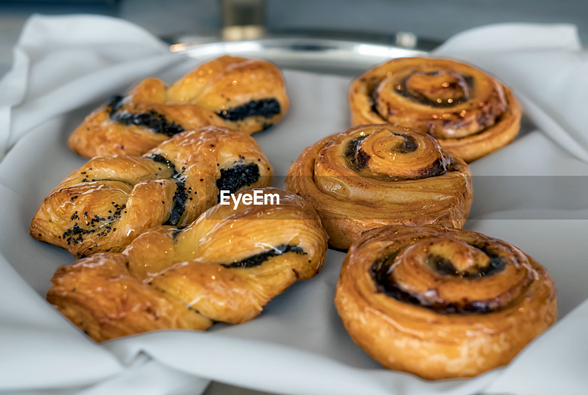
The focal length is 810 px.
How far into the scene is the braided pastry at x=195, y=270, counting from the camera (cm)?
33.6 centimetres

Roughly how long would you say the braided pastry at x=195, y=270 is (cm)?
11.5 centimetres

